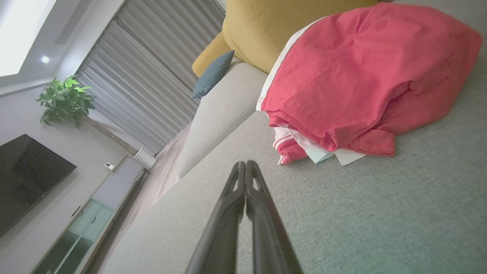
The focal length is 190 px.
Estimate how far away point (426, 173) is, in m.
0.135
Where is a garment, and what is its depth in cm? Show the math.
Position in the image: (361, 79)
Edges: (295, 41), (448, 112)
Apparent span = √((448 - 295)² + (112 - 41)²) = 169 px
Real span ≈ 17.2 cm
Distance = focal length × real span / apparent span = 190 × 17.2 / 169 = 19.3 cm
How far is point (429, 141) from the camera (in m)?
0.145
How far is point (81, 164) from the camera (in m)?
2.738
